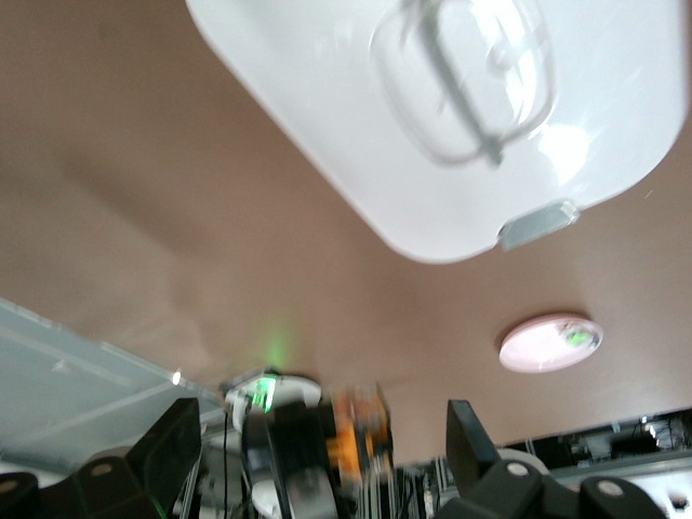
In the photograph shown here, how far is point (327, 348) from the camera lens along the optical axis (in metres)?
0.80

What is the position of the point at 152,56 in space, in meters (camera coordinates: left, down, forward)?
(0.188, -0.199, 0.398)

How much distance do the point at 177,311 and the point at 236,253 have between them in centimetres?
19.1

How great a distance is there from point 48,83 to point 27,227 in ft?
0.76

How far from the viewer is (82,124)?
44.9 cm

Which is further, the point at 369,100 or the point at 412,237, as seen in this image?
the point at 412,237

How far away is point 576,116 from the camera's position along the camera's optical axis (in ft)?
0.94

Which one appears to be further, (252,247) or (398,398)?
(398,398)

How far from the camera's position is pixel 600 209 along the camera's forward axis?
543mm

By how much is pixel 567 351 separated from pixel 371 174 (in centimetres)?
67.7

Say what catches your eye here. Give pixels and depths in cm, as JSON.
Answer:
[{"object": "switch", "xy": [362, 433], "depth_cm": 33.8}]

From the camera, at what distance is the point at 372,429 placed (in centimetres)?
34.6

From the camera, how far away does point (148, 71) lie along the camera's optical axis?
40.8 centimetres

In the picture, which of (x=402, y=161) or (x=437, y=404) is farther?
(x=437, y=404)

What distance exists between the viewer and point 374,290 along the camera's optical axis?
2.194 ft

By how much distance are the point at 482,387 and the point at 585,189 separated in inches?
27.92

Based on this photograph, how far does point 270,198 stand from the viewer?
527 mm

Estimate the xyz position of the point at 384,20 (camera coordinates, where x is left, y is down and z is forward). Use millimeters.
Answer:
(-20, -141, 241)
